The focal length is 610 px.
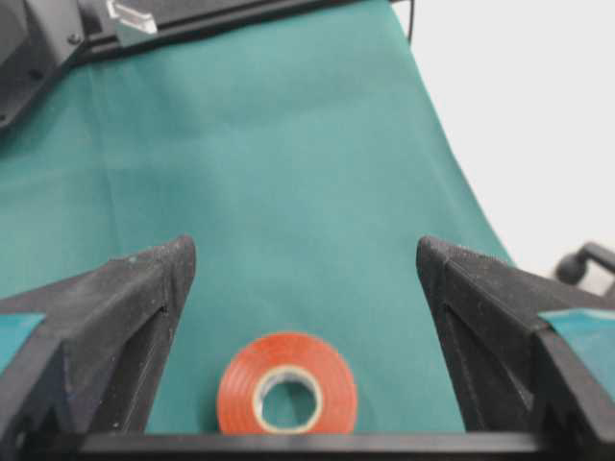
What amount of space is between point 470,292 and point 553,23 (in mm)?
436

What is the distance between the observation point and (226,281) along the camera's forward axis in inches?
15.24

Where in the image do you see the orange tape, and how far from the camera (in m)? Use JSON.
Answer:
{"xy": [288, 384], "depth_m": 0.349}

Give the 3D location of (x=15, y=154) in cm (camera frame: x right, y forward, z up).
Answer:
(-20.1, 43.4, 5.1)

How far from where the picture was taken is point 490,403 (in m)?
0.13

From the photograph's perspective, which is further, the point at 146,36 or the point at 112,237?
the point at 146,36

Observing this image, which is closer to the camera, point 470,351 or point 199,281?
point 470,351

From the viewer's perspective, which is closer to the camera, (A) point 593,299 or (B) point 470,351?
(A) point 593,299

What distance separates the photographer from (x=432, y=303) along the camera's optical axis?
6.04 inches

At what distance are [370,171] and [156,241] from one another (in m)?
0.15

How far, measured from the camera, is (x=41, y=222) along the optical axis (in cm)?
41.0

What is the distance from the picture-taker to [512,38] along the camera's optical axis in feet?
1.58

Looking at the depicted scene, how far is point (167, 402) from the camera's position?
1.153 feet

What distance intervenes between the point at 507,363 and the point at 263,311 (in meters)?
0.27

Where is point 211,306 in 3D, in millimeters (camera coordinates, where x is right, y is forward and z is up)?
(-54, 379, -51)

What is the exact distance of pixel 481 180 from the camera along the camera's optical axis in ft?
1.37

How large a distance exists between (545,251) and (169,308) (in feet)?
1.02

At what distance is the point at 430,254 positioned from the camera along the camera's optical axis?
15.2cm
